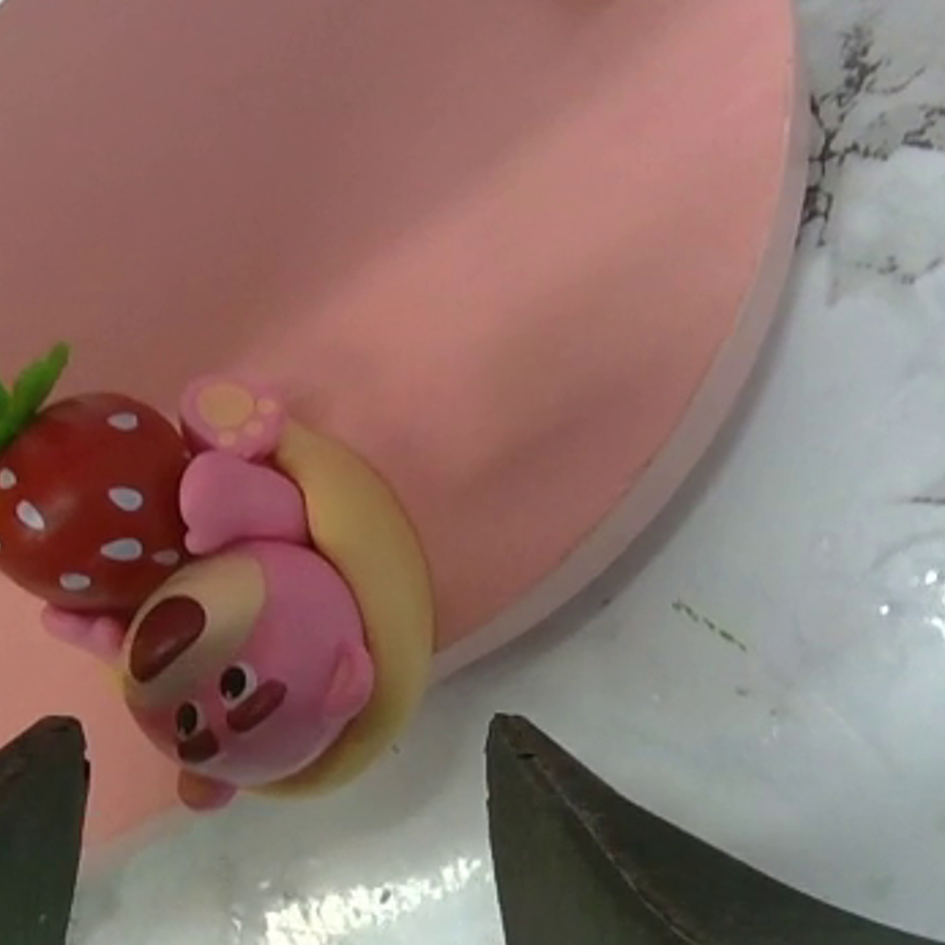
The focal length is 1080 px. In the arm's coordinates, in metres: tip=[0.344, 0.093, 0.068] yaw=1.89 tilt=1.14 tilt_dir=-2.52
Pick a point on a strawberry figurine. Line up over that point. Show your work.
Strawberry figurine: at (80, 501)
Spot straight below the gripper: (283, 745)
Error right in the picture ≈ -0.012 m
Error up in the picture ≈ 0.030 m
Picture right, in the arm's axes = (cos(yaw), sin(yaw)) = (cos(1.89), sin(1.89)) = (-0.314, 0.949)
Picture up, in the arm's axes = (-sin(yaw), cos(yaw)) = (-0.949, -0.314)
Move = error right × picture right + error up × picture up = -0.012 × (-0.314, 0.949) + 0.030 × (-0.949, -0.314) = (-0.025, -0.021) m
Target = tip + move = (0.344, 0.093) + (-0.025, -0.021) = (0.319, 0.072) m
Length of the move = √((-0.025)² + (-0.021)²) = 0.033 m
Lined up already (within 0.02 m)? 0.033 ≥ 0.02, so no
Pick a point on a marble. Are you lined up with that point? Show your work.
Marble: at (886, 665)
Spot straight below the gripper: (283, 745)
Error right in the picture ≈ 0.071 m
Error up in the picture ≈ 0.011 m
Picture right, in the arm's axes = (cos(yaw), sin(yaw)) = (cos(1.89), sin(1.89)) = (-0.314, 0.949)
Picture up, in the arm's axes = (-sin(yaw), cos(yaw)) = (-0.949, -0.314)
Move = error right × picture right + error up × picture up = 0.071 × (-0.314, 0.949) + 0.011 × (-0.949, -0.314) = (-0.033, 0.064) m
Target = tip + move = (0.344, 0.093) + (-0.033, 0.064) = (0.311, 0.157) m
Length of the move = √((-0.033)² + 0.064²) = 0.072 m
Lined up (within 0.02 m)? 0.072 ≥ 0.02, so no
